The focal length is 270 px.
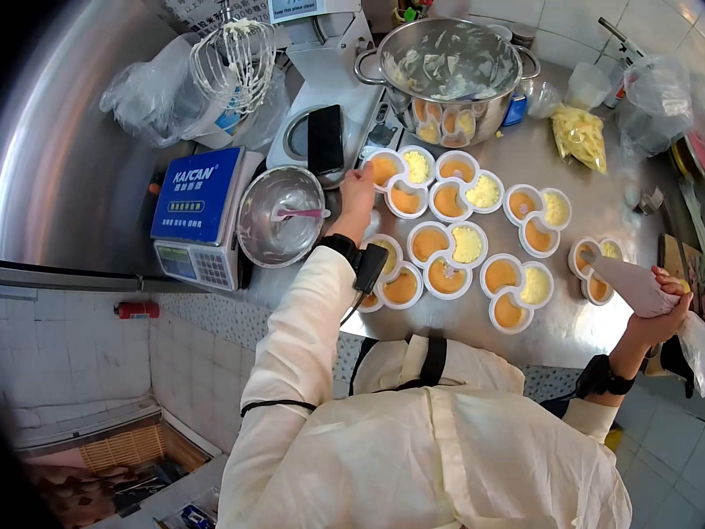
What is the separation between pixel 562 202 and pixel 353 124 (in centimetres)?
45.6

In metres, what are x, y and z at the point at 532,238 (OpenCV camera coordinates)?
(0.339, -0.050, 0.431)

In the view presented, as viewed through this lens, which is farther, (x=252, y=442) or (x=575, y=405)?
(x=575, y=405)

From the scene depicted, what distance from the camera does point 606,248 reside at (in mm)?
356

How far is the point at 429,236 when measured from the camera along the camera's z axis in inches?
20.04

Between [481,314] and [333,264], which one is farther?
[481,314]

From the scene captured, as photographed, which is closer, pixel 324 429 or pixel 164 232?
pixel 324 429

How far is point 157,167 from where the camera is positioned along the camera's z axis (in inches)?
25.48

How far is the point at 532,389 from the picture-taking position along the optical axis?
3.357 ft

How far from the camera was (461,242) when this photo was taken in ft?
1.505

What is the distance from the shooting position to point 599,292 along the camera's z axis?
365mm

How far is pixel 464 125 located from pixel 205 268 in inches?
24.48

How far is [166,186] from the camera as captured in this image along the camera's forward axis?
0.599m

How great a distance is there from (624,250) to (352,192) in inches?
23.60

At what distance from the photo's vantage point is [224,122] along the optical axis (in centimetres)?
59.5

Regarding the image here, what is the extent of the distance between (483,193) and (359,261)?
10.65 inches

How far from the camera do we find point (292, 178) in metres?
0.557

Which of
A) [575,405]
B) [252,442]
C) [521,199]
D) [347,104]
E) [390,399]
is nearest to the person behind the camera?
[252,442]

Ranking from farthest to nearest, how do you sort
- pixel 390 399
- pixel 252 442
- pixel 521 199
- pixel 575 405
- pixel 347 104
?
1. pixel 347 104
2. pixel 521 199
3. pixel 575 405
4. pixel 390 399
5. pixel 252 442

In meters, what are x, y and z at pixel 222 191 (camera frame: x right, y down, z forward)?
(-0.283, -0.154, 0.518)

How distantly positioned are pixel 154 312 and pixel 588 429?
2498 mm

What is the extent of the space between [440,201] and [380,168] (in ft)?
0.424

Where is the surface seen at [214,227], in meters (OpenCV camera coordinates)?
(-0.293, -0.077, 0.514)
